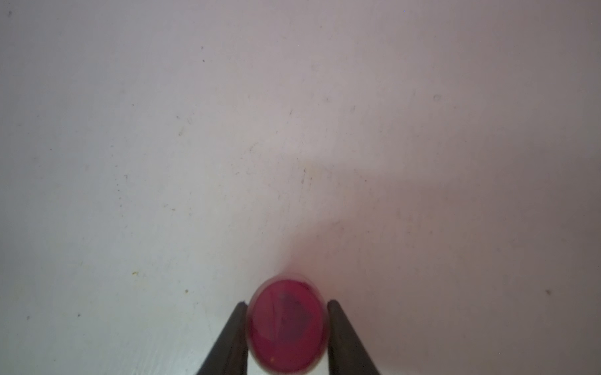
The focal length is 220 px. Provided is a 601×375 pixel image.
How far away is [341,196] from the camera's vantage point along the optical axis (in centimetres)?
13.0

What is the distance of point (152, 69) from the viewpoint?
0.160 m

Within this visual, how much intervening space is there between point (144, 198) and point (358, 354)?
0.472ft

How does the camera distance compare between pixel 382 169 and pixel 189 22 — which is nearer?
pixel 382 169

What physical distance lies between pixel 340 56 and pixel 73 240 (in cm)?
20.8

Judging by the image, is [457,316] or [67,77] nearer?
[457,316]

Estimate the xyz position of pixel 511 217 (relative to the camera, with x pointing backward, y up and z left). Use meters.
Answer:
(-0.121, -0.014, -0.109)

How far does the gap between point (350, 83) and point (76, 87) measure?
0.673ft

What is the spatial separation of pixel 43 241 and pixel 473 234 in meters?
0.261

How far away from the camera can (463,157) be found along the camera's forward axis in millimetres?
129

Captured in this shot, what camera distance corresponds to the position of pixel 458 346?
11.2cm

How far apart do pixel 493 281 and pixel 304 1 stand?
199mm

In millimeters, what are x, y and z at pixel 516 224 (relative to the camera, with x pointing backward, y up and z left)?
(-120, -18, -111)

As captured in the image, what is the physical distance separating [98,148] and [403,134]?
203 millimetres

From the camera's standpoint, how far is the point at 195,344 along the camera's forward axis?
12.0cm

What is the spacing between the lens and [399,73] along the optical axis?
14.3 cm

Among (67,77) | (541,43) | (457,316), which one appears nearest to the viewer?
(457,316)

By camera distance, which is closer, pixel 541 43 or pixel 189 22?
pixel 541 43

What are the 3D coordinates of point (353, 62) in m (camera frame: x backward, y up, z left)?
(-0.148, 0.077, -0.035)

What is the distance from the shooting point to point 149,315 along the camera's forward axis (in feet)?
0.410

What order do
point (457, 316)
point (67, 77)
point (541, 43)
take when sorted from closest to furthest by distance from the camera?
point (457, 316) → point (541, 43) → point (67, 77)

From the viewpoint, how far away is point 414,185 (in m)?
0.128

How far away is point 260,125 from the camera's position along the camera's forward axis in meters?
0.143
